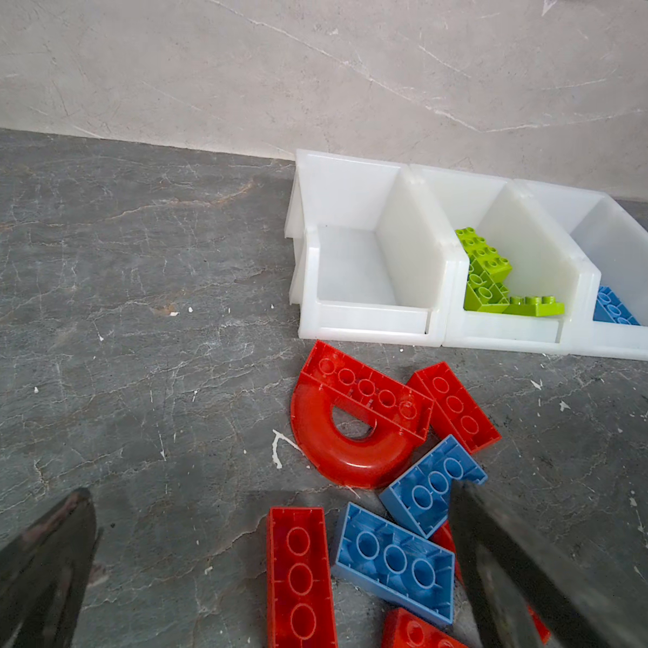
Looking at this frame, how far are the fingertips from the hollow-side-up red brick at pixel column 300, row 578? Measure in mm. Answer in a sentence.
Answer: From the end effector fingertips to the hollow-side-up red brick at pixel column 300, row 578 it is 129 mm.
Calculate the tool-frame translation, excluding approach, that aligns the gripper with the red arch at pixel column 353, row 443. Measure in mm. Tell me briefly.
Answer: Go 55 mm right and 104 mm down.
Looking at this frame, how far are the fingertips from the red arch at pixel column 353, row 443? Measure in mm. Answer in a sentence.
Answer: From the end effector fingertips to the red arch at pixel column 353, row 443 it is 170 mm.
